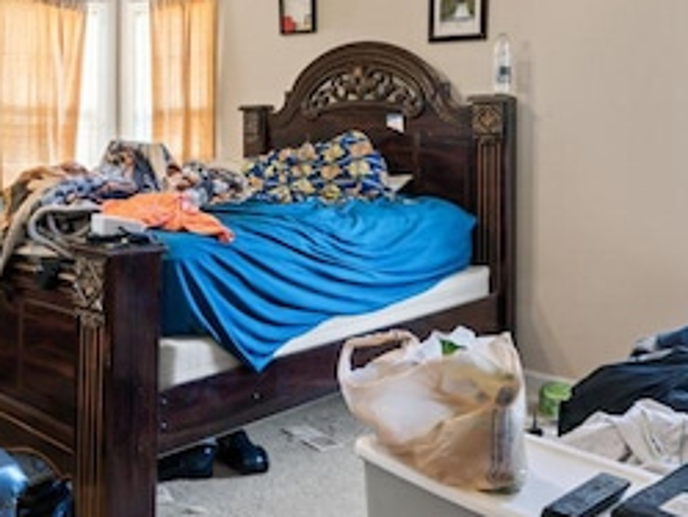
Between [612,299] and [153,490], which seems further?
[612,299]

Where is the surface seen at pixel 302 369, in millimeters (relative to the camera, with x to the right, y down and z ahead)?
(-176, 386, 2956)

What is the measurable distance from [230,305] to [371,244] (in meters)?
0.88

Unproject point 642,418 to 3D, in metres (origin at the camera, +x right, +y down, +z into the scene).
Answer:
(0.61, 0.32, 1.93)

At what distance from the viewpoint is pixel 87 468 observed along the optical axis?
2.20 m

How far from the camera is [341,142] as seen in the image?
416 centimetres

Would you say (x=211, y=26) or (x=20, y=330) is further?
(x=211, y=26)

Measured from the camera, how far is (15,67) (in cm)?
513

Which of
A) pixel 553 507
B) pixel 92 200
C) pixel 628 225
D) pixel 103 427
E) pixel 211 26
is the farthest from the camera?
pixel 211 26

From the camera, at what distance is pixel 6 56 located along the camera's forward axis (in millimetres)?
5042

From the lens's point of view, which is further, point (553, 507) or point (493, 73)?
point (493, 73)

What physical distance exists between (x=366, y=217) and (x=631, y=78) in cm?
142

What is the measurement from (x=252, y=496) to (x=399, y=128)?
2282 millimetres

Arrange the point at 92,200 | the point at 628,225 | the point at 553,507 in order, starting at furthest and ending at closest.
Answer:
1. the point at 628,225
2. the point at 92,200
3. the point at 553,507

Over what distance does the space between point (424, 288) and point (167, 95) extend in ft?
9.47

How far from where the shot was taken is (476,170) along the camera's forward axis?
13.6 feet

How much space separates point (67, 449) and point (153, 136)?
3.83 meters

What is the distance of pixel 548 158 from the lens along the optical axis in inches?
162

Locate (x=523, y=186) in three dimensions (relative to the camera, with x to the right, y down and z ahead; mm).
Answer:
(865, -393, 4197)

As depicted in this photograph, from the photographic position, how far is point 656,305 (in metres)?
3.90

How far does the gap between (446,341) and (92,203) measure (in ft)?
5.27

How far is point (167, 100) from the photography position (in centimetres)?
561

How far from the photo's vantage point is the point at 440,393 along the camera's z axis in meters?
1.38
